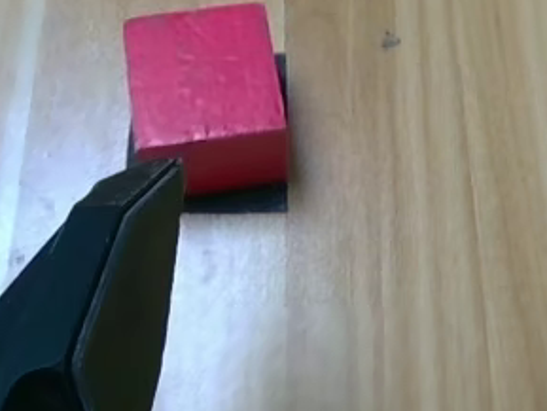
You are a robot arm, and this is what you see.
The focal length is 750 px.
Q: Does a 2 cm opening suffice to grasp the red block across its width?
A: no
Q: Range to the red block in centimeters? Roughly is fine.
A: 19 cm
